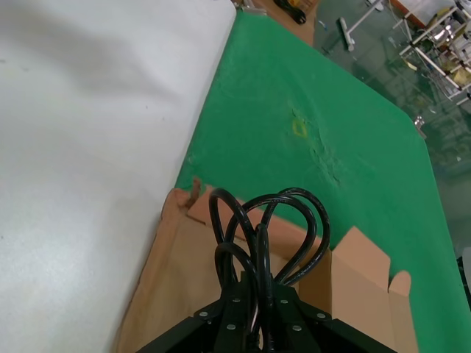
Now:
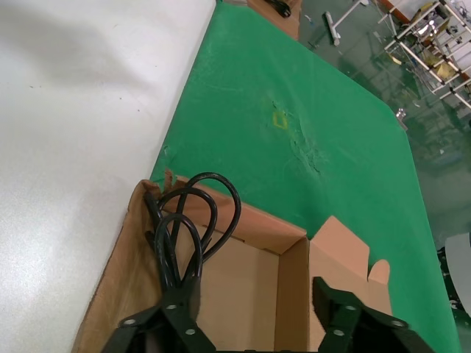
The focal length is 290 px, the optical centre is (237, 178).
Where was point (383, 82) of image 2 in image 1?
[397, 88]
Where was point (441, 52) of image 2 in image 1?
[459, 57]
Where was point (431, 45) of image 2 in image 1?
[448, 51]
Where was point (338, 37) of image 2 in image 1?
[353, 42]
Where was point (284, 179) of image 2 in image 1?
[304, 187]
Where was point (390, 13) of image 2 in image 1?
[405, 18]
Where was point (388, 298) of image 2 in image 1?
[409, 310]
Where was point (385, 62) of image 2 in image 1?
[400, 67]
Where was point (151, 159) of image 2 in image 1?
[175, 167]
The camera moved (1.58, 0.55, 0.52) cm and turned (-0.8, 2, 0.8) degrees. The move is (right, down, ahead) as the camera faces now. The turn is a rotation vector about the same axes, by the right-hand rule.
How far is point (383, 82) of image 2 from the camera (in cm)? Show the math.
Same point in image 1: (397, 88)
Lens distortion: small
With the camera's turn undone = (397, 88) rotated by (0.8, -2, -0.8) degrees = (383, 83)
Shift in y = 83 - 82 = 1 px, too small to triangulate
Depth by eye: about 321.9 cm
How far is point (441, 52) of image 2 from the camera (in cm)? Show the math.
Same point in image 1: (459, 57)
Lens distortion: small
With the camera's turn undone = (459, 57) rotated by (0.8, -2, -0.8) degrees = (443, 52)
Shift in x = 443 - 441 = 2 px, too small to triangulate
Depth by eye: about 376.8 cm
